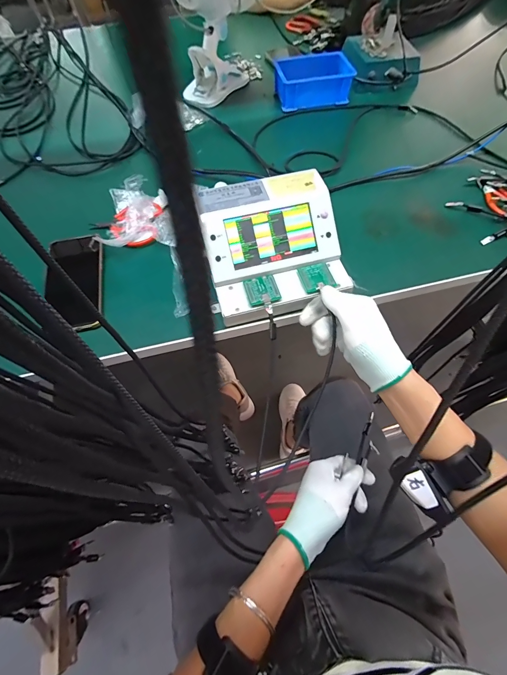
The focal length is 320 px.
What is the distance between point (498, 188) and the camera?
19.86 inches

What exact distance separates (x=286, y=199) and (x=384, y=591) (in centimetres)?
51.3

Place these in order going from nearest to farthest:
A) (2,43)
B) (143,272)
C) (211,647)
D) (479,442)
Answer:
(211,647), (479,442), (143,272), (2,43)

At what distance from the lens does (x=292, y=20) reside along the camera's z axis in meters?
0.807

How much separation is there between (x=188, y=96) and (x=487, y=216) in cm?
60.2

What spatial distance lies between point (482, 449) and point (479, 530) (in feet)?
0.302

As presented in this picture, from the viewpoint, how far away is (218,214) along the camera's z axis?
38.5 centimetres

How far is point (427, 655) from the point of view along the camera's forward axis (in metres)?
0.344

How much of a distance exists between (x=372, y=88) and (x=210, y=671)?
0.928 m

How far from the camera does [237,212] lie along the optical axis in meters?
0.389

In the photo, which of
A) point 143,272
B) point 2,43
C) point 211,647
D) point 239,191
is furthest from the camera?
point 2,43

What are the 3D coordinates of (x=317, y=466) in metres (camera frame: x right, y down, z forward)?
(0.080, 0.163, 0.397)

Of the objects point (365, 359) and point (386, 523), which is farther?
point (386, 523)

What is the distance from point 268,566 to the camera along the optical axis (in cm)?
33.4

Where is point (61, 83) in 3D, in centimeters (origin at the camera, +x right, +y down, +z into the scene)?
(-41.6, -55.0, 68.4)

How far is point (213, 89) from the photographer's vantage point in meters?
0.649

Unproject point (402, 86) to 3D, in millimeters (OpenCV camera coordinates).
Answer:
(314, -529, 664)

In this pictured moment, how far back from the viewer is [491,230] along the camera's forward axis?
46.6 cm

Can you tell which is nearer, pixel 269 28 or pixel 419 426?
pixel 419 426

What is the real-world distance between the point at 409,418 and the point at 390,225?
30.3 centimetres

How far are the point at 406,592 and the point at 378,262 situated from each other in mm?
433

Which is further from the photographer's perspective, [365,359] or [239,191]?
[239,191]

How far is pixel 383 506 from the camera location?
0.418 metres
